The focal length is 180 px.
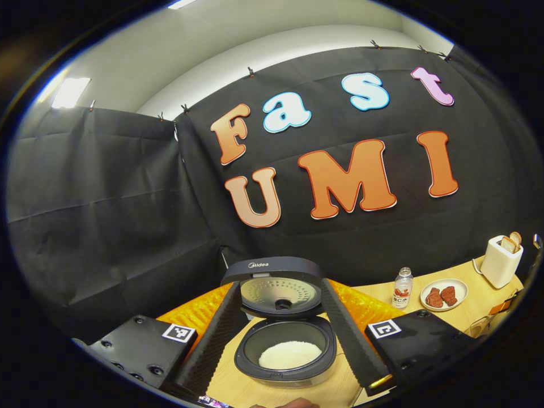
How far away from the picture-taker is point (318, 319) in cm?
34.6

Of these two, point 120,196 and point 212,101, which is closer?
point 120,196

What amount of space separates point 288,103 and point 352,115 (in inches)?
12.05

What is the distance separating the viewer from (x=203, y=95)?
1.098 m

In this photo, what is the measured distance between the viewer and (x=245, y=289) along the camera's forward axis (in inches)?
13.35

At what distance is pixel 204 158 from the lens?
1.026 meters

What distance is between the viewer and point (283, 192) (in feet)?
2.520

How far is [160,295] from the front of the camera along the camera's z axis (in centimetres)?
58.2

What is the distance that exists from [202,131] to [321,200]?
0.861 meters

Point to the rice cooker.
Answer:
[285,362]

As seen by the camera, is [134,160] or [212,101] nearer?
[134,160]

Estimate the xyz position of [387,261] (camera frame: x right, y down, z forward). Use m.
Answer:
(0.477, 0.267, 0.604)

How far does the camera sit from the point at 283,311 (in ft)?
1.187

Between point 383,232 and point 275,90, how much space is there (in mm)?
902

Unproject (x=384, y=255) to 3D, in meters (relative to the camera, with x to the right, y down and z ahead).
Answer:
(0.461, 0.238, 0.611)

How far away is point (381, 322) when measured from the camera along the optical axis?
5.9 cm

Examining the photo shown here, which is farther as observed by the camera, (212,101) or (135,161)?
(212,101)

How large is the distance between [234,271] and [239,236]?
29.02 inches
